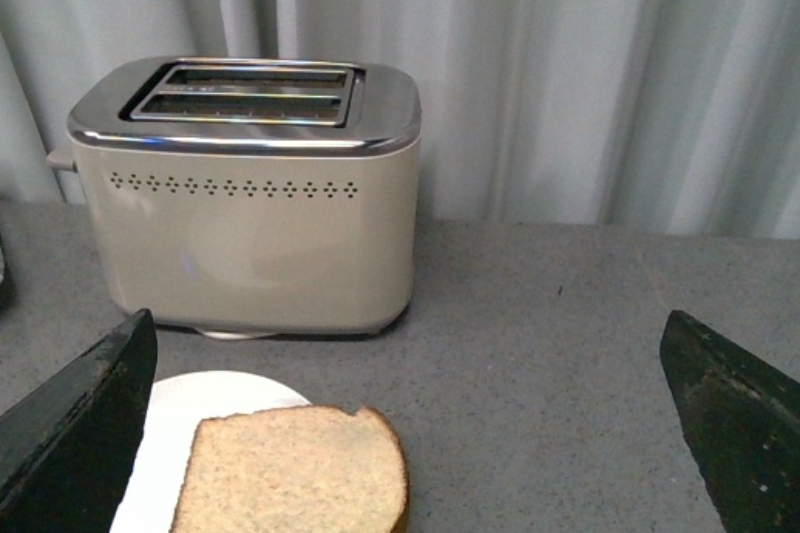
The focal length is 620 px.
What's the along-axis gap between the gripper tips and the bread? Answer "None" if you can't see it. Answer: Close to 6 inches.
Point to a toaster. Answer "None" if you can't see it. Answer: <244, 198>
